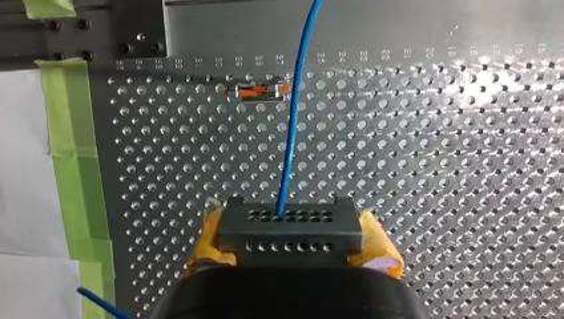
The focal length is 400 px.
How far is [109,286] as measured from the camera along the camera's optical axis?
455 mm

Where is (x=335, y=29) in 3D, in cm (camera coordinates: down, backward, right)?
(-13.2, -37.6, 4.9)

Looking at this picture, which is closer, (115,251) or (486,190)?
(486,190)

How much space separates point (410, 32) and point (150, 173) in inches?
11.51

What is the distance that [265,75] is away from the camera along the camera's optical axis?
0.39 m

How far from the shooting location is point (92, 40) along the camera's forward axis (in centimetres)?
39.6

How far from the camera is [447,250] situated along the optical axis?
0.42m

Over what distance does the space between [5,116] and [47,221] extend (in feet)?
0.39

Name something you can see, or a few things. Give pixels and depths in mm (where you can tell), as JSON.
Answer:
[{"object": "small orange-and-metal clip", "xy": [261, 92], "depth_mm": 246}, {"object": "grey connector block", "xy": [289, 241]}, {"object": "blue cable", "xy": [293, 125]}]

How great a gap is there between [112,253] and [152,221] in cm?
6.1

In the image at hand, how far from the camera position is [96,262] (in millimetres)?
450

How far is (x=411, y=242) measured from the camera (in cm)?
41.6

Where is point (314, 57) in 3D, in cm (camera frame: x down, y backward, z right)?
(-10.8, -38.3, 3.0)

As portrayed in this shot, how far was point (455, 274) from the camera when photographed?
42.0 cm

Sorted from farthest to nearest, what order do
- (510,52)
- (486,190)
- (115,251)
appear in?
(115,251) > (486,190) > (510,52)

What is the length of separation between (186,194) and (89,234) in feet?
0.40

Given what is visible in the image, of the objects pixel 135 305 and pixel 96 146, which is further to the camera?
pixel 135 305

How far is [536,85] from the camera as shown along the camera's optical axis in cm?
37.3
